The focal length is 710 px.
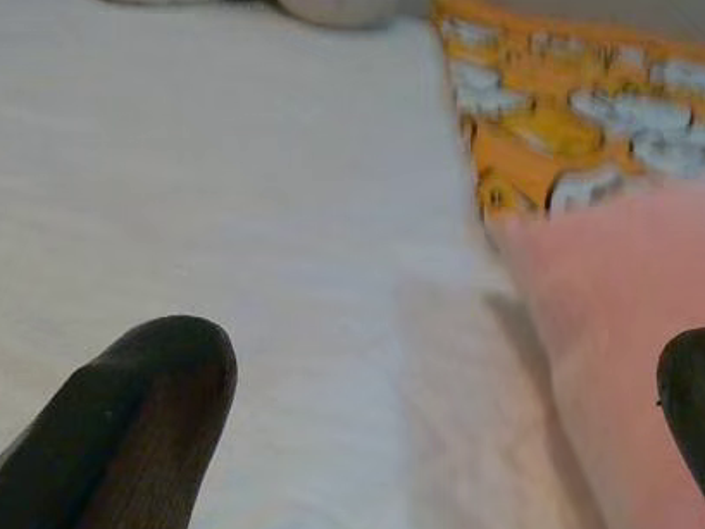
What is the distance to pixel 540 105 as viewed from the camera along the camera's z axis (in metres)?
0.829

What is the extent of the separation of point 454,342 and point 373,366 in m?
0.062

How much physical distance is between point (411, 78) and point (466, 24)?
0.281 m

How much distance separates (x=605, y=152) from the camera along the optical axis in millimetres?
739

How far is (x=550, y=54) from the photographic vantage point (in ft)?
3.350

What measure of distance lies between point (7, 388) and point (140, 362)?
1.106 feet

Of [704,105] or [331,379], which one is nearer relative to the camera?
[331,379]

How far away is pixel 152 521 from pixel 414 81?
836 millimetres

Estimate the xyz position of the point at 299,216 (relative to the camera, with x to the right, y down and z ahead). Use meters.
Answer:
(-0.042, -0.038, 0.566)

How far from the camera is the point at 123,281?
469 millimetres

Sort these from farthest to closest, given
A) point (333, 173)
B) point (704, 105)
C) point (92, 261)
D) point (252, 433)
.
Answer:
point (704, 105) > point (333, 173) > point (92, 261) > point (252, 433)

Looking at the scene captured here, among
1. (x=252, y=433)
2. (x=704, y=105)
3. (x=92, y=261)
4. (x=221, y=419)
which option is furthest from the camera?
(x=704, y=105)

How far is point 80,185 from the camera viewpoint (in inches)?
22.37

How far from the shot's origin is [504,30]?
1.092 meters

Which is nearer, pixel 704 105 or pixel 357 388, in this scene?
pixel 357 388

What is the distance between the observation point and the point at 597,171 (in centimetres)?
68.9

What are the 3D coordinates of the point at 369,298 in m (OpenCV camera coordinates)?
(0.013, 0.024, 0.483)

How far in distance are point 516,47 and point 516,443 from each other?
77.9 centimetres

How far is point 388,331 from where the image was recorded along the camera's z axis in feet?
1.487

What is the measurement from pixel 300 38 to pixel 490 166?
40.3 centimetres

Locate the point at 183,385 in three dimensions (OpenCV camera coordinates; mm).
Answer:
(-20, 15, 85)

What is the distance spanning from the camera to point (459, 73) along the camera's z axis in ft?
2.917

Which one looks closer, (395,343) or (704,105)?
(395,343)
